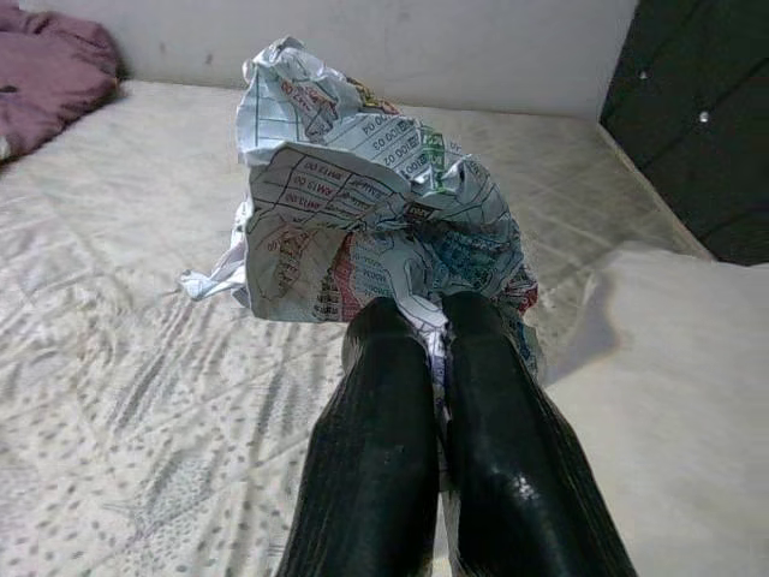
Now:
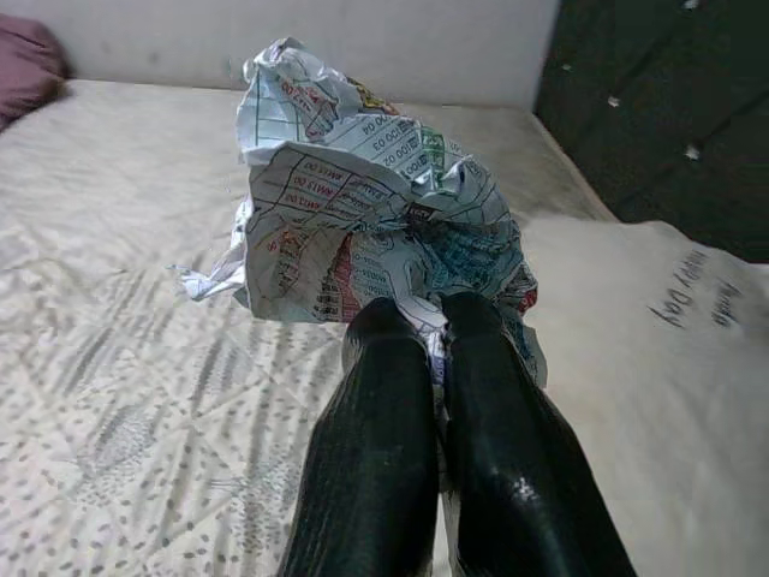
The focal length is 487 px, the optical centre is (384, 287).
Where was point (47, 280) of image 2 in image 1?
[100, 298]
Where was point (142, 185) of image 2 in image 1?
[196, 195]
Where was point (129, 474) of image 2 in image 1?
[184, 532]
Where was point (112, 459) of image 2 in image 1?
[166, 513]
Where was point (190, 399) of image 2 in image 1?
[248, 445]
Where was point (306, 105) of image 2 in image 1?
moved
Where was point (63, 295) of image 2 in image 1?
[116, 315]
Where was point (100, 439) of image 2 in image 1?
[154, 488]
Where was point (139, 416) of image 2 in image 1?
[195, 462]
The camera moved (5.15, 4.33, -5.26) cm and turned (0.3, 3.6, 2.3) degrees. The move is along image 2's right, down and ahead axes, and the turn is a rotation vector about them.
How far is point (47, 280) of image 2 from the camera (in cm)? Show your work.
Match in image 1: (100, 298)
Lens distortion: small
Corrected for the turn = (100, 298) rotated by (-0.3, -3.6, -2.3) degrees = (58, 314)
Parallax in y = 314 - 280 = 34 px
Pixels from centre = 314 - 287 = 27 px
Depth = (focal length * move down - pixels from centre * move ahead) / parallax = (487 * 4.33 - 27 * (-5.26)) / 34 = (2108.71 - (-142.02)) / 34 = 2250.73 / 34 = 66.2 cm
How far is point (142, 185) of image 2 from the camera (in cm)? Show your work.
Match in image 1: (196, 195)
Lens distortion: small
Corrected for the turn = (196, 195) rotated by (-0.3, -3.6, -2.3) degrees = (156, 204)
Parallax in y = 204 - 185 = 19 px
Pixels from centre = 204 - 287 = -83 px
Depth = (focal length * move down - pixels from centre * move ahead) / parallax = (487 * 4.33 - (-83) * (-5.26)) / 19 = (2108.71 - 436.58) / 19 = 1672.13 / 19 = 88.0 cm
